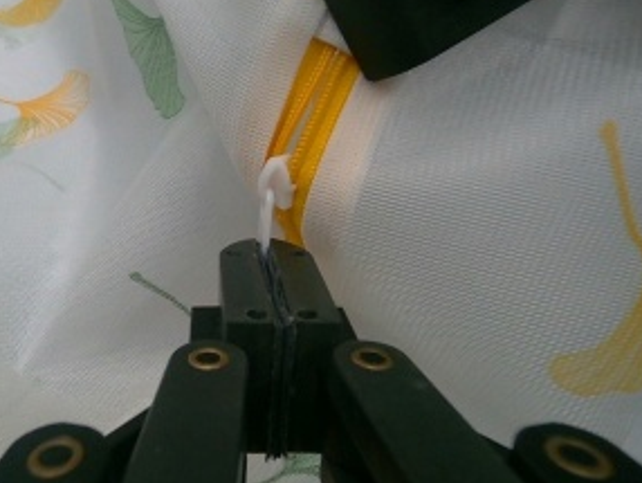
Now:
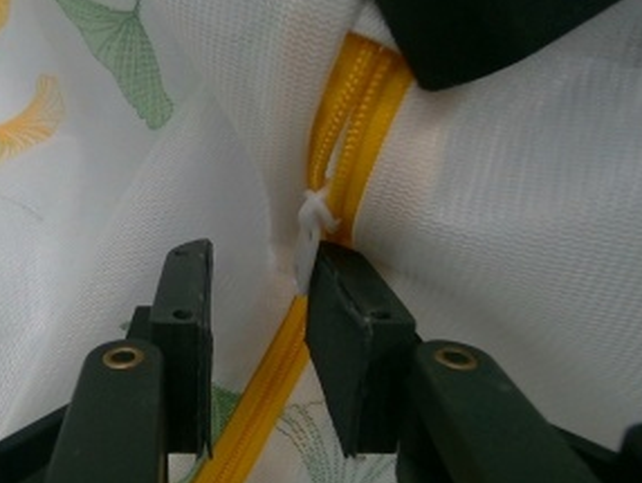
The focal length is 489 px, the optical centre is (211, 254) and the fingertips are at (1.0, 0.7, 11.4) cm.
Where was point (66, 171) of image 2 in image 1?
[86, 149]
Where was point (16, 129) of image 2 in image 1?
[41, 109]
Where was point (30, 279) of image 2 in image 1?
[53, 238]
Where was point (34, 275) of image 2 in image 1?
[57, 234]
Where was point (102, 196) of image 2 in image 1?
[117, 174]
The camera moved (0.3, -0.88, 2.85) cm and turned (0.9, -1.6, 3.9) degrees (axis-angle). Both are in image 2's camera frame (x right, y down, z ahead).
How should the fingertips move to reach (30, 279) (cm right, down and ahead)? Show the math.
Same point in image 1: (53, 238)
Lens distortion: small
Corrected for the turn = (53, 238) rotated by (-0.9, 1.6, -3.9) degrees = (68, 256)
Shift in x = 68 − 30 = 38 px
Pixels from centre = 68 − 211 = -143 px
Depth = (focal length × move right − pixels from centre × move ahead) ÷ shift = (489 × 0.3 − (-143) × 2.85) ÷ 38 = (146.7 − (-407.55)) ÷ 38 = 554.25 ÷ 38 = 14.6 cm
Right of the camera = (x − centre x) × depth ÷ focal length = (30 − 211) × 14.6 ÷ 489 = -5.4 cm
Down from the camera = (y − centre y) × depth ÷ focal length = (279 − 254) × 14.6 ÷ 489 = 0.7 cm
From the fingertips = (right, down, depth) − fingertips = (-5.4, 0.7, 14.6) − (1.0, 0.7, 11.4) = (-6.4, 0.0, 3.2) cm
Would closing now pinch that exact spot? no
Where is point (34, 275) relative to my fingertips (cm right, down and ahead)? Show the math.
Same point in image 1: (57, 234)
Lens distortion: small
Corrected for the turn = (57, 234) rotated by (-0.9, 1.6, -3.9) degrees = (71, 252)
Shift in x = 71 − 34 = 37 px
Pixels from centre = 71 − 211 = -140 px
Depth = (focal length × move right − pixels from centre × move ahead) ÷ shift = (489 × 0.3 − (-140) × 2.85) ÷ 37 = (146.7 − (-399)) ÷ 37 = 545.7 ÷ 37 = 14.7 cm
Right of the camera = (x − centre x) × depth ÷ focal length = (34 − 211) × 14.7 ÷ 489 = -5.3 cm
Down from the camera = (y − centre y) × depth ÷ focal length = (275 − 254) × 14.7 ÷ 489 = 0.6 cm
From the fingertips = (right, down, depth) − fingertips = (-5.3, 0.6, 14.7) − (1.0, 0.7, 11.4) = (-6.3, -0.1, 3.3) cm
Would closing now pinch that exact spot? no
